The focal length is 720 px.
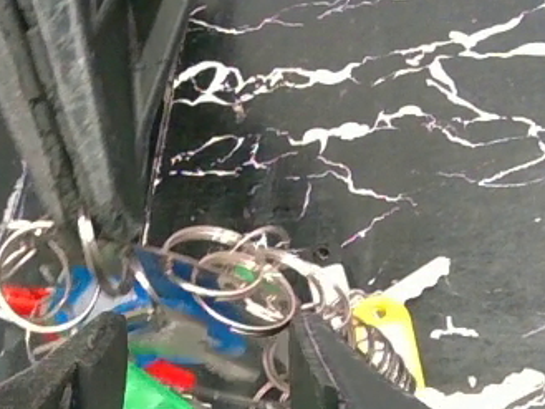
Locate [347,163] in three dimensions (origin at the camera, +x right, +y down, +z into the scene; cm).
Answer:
(3.1, -1.7, 31.0)

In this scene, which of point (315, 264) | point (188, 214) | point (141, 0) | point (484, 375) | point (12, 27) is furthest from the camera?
point (188, 214)

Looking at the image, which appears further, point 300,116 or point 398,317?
point 300,116

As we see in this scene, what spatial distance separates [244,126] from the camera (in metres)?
0.335

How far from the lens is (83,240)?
127 mm

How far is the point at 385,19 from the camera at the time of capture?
347 mm

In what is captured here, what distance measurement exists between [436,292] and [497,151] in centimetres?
6.6

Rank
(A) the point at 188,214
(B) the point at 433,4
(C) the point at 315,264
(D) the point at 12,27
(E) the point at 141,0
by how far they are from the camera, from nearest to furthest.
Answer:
1. (D) the point at 12,27
2. (E) the point at 141,0
3. (C) the point at 315,264
4. (A) the point at 188,214
5. (B) the point at 433,4

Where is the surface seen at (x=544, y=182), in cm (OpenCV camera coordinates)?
(10.4, -0.8, 28.1)

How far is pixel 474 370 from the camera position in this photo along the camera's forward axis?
0.251 meters

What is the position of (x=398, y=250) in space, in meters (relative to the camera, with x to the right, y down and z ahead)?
(0.049, 0.018, 0.282)

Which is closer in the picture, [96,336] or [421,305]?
[96,336]

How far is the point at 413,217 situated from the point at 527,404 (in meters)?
0.083

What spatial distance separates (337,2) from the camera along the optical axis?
36.0 centimetres

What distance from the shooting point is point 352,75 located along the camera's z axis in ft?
1.095

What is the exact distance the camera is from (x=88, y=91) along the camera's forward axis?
0.121 m

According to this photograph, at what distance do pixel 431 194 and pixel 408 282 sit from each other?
0.039 metres

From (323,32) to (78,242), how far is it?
24.9 cm

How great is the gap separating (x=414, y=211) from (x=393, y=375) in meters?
0.070

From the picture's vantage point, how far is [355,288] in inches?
10.91

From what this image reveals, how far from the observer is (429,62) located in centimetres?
32.6

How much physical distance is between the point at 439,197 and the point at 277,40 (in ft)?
0.399

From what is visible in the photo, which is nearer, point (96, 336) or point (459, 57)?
point (96, 336)
